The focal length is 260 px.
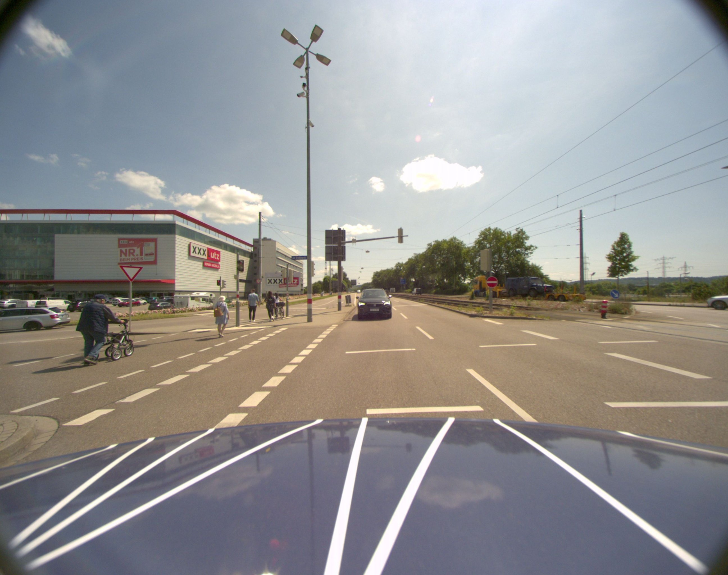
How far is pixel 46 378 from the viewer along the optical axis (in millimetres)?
5606

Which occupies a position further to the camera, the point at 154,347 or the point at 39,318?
the point at 39,318

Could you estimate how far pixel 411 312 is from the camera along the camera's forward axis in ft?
57.5

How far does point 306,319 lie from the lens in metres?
15.5

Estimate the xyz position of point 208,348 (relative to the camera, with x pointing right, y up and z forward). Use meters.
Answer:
(-4.94, -1.83, 8.06)

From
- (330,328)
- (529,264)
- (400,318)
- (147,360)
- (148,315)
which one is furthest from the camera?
(529,264)

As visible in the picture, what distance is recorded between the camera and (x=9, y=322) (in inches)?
577

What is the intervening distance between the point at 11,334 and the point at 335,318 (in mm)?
19003

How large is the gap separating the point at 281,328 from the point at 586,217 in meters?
43.0

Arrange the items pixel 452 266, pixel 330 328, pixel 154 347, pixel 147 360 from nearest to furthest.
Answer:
1. pixel 147 360
2. pixel 154 347
3. pixel 330 328
4. pixel 452 266

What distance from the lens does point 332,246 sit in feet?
64.1

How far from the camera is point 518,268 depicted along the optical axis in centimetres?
4643

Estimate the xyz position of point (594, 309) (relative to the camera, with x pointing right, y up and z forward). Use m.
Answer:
(14.64, -1.21, 16.33)

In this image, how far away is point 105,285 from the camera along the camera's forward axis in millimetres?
77280

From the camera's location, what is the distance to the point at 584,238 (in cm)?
3520

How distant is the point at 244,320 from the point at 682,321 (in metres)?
23.3

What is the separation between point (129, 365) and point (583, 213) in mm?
47852

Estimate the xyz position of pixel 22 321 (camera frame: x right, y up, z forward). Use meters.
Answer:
(-19.98, -1.80, 14.92)

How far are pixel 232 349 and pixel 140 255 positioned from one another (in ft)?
314

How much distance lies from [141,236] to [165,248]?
7916 mm

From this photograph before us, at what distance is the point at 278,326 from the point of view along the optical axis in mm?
12667

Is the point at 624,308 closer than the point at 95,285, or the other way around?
the point at 624,308

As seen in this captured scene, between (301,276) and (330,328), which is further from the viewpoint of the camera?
(301,276)
